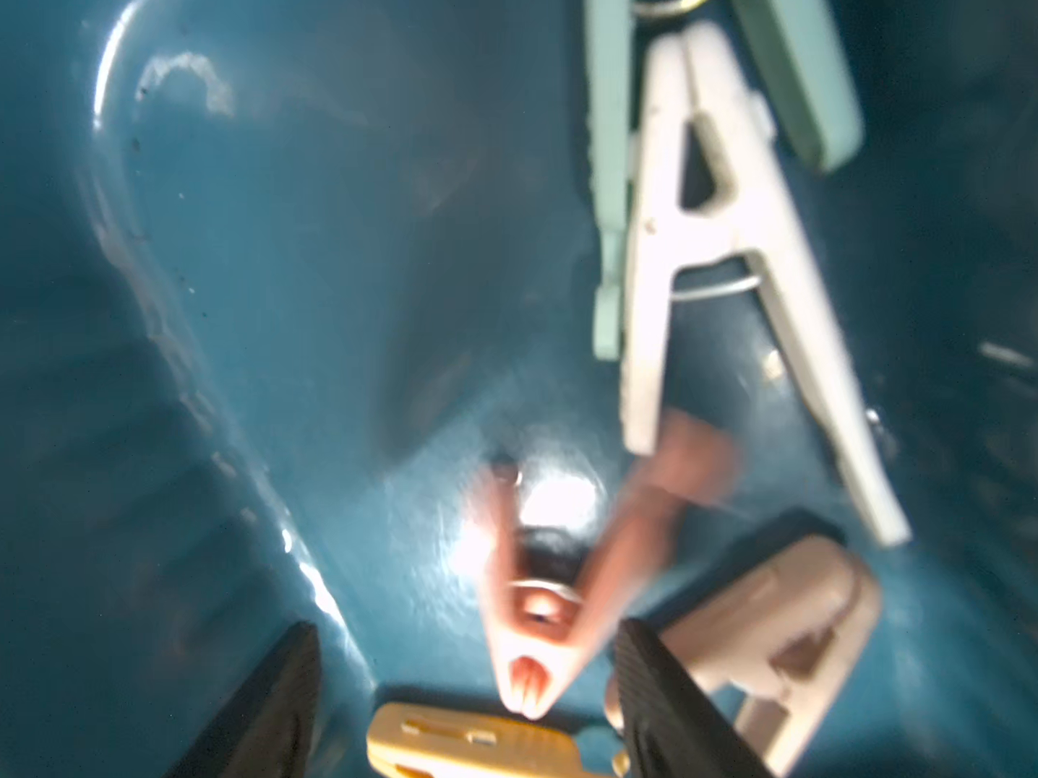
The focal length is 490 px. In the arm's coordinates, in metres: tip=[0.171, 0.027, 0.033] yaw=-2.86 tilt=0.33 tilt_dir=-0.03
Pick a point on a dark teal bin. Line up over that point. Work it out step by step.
Dark teal bin: at (191, 269)
Going straight down, the gripper lands at: (500, 566)
Error right in the picture ≈ -0.073 m
Error up in the picture ≈ 0.062 m
Picture right, in the arm's axes = (cos(yaw), sin(yaw)) = (cos(-2.86), sin(-2.86)) = (-0.961, -0.278)
Picture up, in the arm's axes = (-sin(yaw), cos(yaw)) = (0.278, -0.961)
Move = error right × picture right + error up × picture up = -0.073 × (-0.961, -0.278) + 0.062 × (0.278, -0.961) = (0.087, -0.039) m
Target = tip + move = (0.171, 0.027) + (0.087, -0.039) = (0.258, -0.012) m
Length of the move = √(0.087² + (-0.039)²) = 0.095 m
Lined up already (within 0.02 m)? 0.095 ≥ 0.02, so no
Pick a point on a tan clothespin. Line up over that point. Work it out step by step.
Tan clothespin: at (779, 636)
Going straight down, the gripper lands at: (500, 566)
Error right in the picture ≈ 0.054 m
Error up in the picture ≈ 0.009 m (measured parallel to the ground, though from here the point appears below the landing spot)
Picture right, in the arm's axes = (cos(yaw), sin(yaw)) = (cos(-2.86), sin(-2.86)) = (-0.961, -0.278)
Picture up, in the arm's axes = (-sin(yaw), cos(yaw)) = (0.278, -0.961)
Move = error right × picture right + error up × picture up = 0.054 × (-0.961, -0.278) + 0.009 × (0.278, -0.961) = (-0.049, -0.024) m
Target = tip + move = (0.171, 0.027) + (-0.049, -0.024) = (0.122, 0.003) m
Length of the move = √((-0.049)² + (-0.024)²) = 0.055 m
Lined up already (within 0.02 m)? 0.055 ≥ 0.02, so no
